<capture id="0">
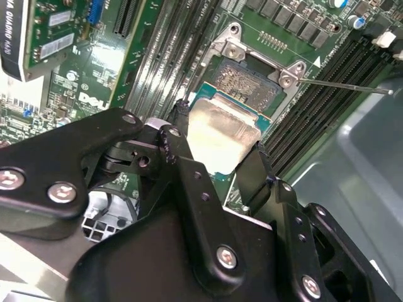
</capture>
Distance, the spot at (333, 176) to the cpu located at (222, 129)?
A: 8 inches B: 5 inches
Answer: B: 5 inches
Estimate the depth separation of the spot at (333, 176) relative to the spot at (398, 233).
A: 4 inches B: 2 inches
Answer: B: 2 inches
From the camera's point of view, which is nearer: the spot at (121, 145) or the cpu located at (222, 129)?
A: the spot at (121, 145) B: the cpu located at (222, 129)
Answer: A: the spot at (121, 145)
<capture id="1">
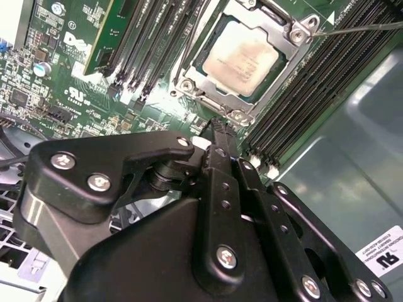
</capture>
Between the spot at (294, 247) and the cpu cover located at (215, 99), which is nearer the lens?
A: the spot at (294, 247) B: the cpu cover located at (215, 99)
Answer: A: the spot at (294, 247)
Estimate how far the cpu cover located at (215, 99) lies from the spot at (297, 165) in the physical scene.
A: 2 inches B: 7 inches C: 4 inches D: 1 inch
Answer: C: 4 inches
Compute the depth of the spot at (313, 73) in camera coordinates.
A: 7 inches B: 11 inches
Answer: A: 7 inches
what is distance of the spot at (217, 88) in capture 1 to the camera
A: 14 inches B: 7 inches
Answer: B: 7 inches
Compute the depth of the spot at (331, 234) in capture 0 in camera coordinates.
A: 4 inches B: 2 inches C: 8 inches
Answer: A: 4 inches
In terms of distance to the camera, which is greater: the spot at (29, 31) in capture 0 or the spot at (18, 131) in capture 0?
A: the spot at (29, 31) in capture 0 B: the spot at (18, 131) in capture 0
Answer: B: the spot at (18, 131) in capture 0
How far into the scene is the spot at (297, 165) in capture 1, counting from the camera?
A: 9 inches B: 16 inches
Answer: A: 9 inches
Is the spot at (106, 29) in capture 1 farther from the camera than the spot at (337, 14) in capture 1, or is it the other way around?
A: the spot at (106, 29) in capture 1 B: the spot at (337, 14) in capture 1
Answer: B: the spot at (337, 14) in capture 1
